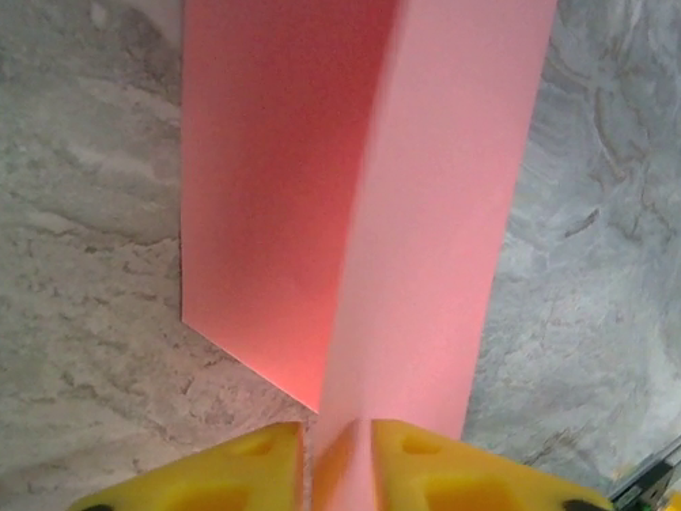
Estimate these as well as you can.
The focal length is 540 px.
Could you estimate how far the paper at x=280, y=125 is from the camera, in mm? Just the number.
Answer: 79
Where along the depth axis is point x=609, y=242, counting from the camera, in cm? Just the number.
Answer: 22.1
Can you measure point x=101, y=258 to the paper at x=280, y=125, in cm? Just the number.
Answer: 3.6
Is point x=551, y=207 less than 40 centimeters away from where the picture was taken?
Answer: yes
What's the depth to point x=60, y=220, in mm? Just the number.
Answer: 79
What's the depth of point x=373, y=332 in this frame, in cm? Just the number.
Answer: 9.6
